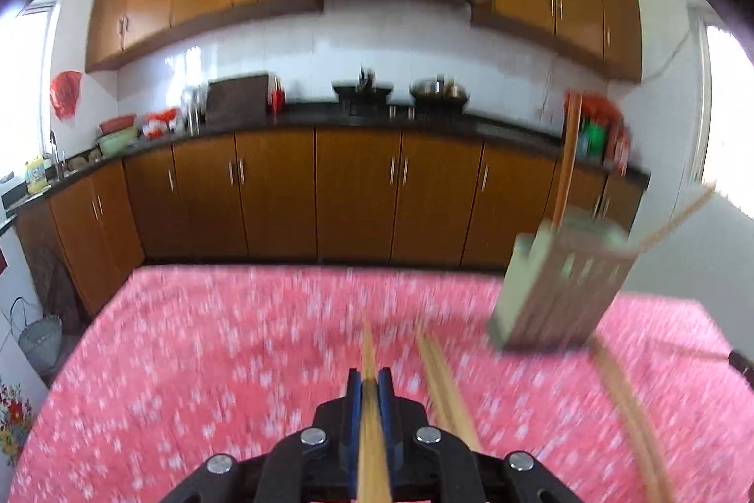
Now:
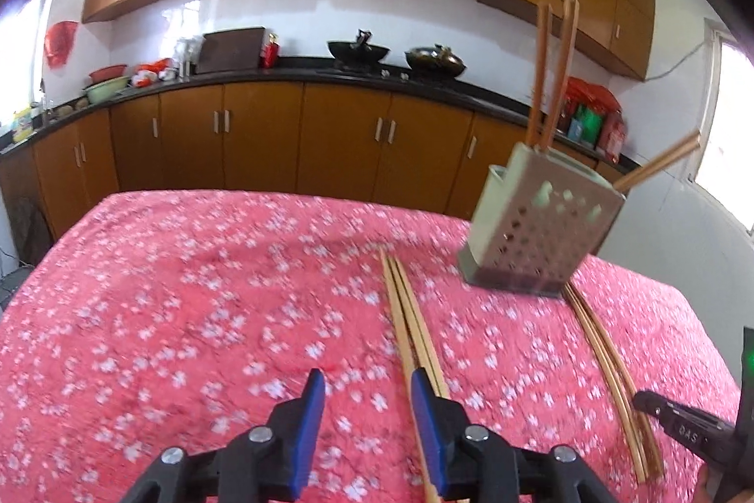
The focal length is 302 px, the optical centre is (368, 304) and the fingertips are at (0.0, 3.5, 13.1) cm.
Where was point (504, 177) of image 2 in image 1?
[529, 258]
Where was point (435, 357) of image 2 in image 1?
[474, 435]
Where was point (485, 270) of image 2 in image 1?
[514, 342]
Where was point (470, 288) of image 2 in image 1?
[501, 357]
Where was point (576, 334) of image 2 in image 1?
[598, 386]
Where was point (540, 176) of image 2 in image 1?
[560, 253]
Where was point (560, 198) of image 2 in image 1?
[582, 267]
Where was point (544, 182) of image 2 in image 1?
[564, 258]
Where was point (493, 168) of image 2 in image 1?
[517, 246]
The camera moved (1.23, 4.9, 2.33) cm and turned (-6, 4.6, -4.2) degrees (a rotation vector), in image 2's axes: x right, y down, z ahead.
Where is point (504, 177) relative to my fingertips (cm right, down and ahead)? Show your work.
Match in image 1: (529, 258)
Lens distortion: too large to triangulate
Depth by eye ≈ 22.0 cm
Right of the camera ≈ 11.5 cm
Down from the camera ≈ -10.7 cm
From the fingertips = (right, down, depth) - fingertips = (11.5, -10.7, 22.0) - (0.0, 3.5, 13.1) = (11.5, -14.2, 8.9) cm
Between the fingers? no
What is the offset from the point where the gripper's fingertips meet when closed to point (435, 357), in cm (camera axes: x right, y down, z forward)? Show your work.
Match in image 1: (474, 435)
Lens distortion: too large to triangulate
Depth by eye ≈ 20.7 cm
Right of the camera = (x - centre x) · depth / focal length = (435 - 368) · 20.7 / 302 = 4.6 cm
Down from the camera = (y - centre y) · depth / focal length = (357 - 304) · 20.7 / 302 = 3.6 cm
From the fingertips = (right, down, depth) - fingertips = (4.6, 3.6, 20.7) - (0.0, 3.5, 13.1) = (4.6, 0.1, 7.6) cm
Between the fingers? no
